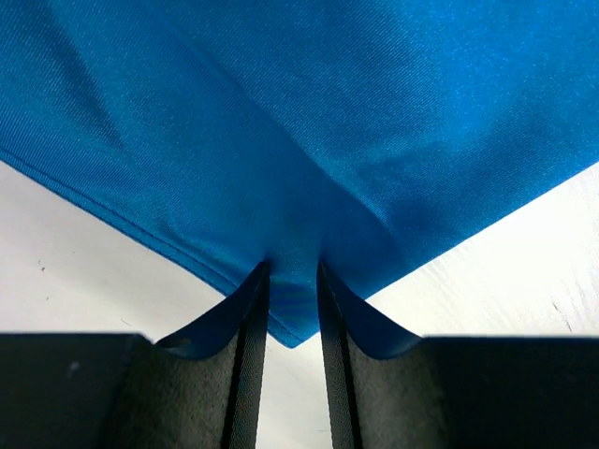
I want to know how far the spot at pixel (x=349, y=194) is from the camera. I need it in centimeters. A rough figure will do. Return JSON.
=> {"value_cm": 12}
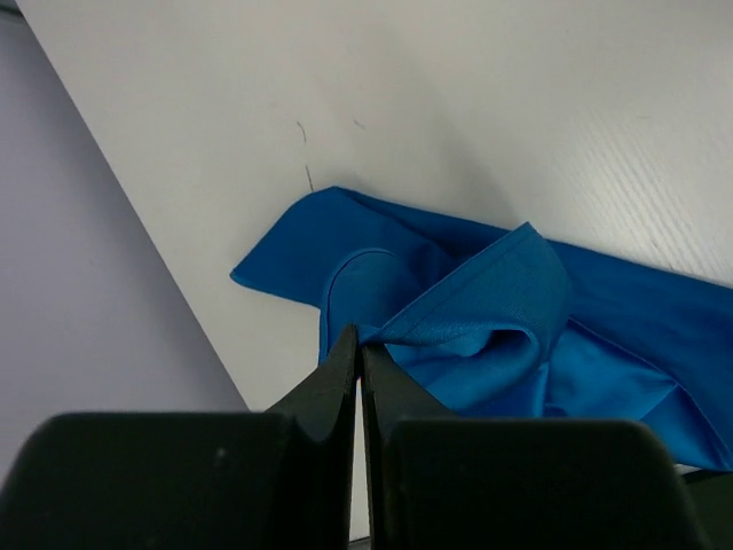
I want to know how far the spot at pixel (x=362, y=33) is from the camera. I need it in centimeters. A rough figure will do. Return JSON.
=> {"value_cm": 35}
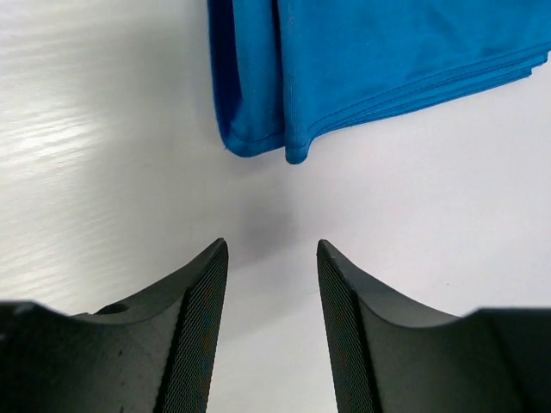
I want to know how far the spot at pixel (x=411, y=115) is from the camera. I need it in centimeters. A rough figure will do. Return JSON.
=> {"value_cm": 19}
